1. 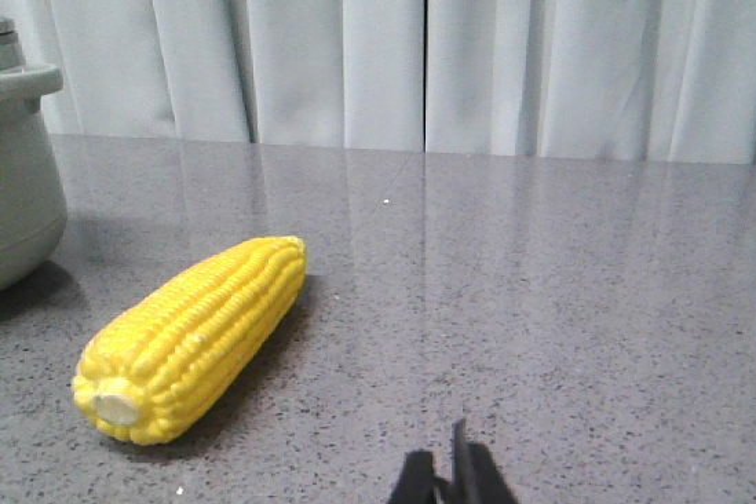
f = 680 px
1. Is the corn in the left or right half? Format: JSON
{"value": "left"}
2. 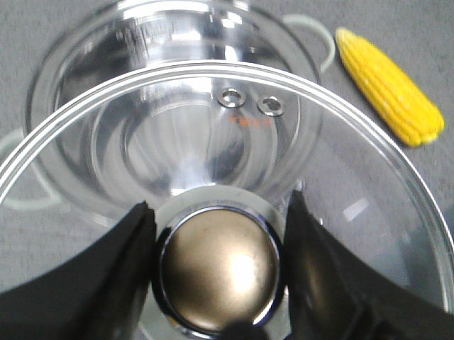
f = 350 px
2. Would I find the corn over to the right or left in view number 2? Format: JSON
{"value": "right"}
